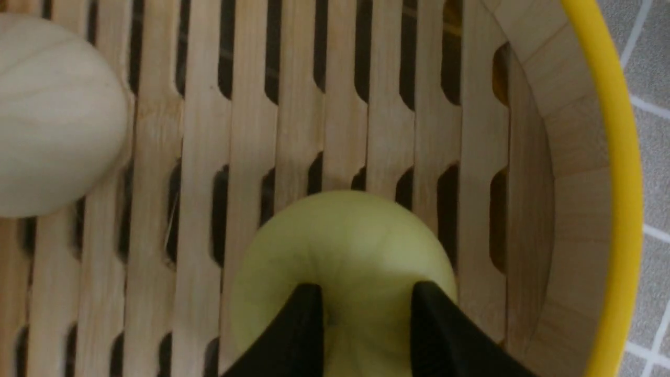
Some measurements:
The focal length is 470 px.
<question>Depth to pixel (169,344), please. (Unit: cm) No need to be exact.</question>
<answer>About 15 cm.</answer>
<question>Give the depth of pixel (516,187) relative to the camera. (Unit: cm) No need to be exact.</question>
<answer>About 15 cm.</answer>
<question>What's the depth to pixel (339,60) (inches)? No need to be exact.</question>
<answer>About 6 in.</answer>
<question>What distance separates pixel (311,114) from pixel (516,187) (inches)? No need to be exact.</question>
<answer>About 3 in.</answer>
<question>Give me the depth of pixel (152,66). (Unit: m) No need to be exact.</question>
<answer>About 0.15 m.</answer>
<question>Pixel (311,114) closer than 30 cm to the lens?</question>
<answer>Yep.</answer>
